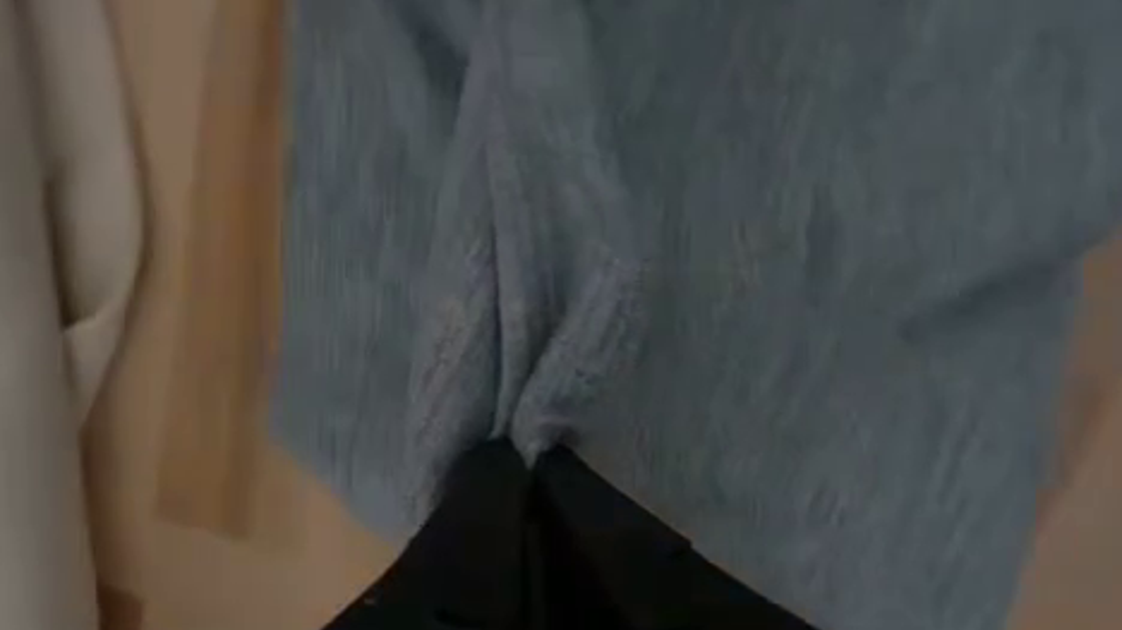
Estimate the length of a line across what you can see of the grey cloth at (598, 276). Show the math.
True size ≈ 18.5 cm
Opposite edges: (286, 276), (1075, 276)
Size in the image = 1075 - 286 = 789 px
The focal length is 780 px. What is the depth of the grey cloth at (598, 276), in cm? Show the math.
Distance = focal length * true size / size in the image = 780 * 18.5 / 789 = 18.3 cm
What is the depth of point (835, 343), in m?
0.179
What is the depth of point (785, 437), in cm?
18.5
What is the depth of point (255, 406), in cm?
22.0
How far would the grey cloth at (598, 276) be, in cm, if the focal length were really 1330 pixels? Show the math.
Distance = focal length * true size / size in the image = 1330 * 18.5 / 789 = 31.2 cm
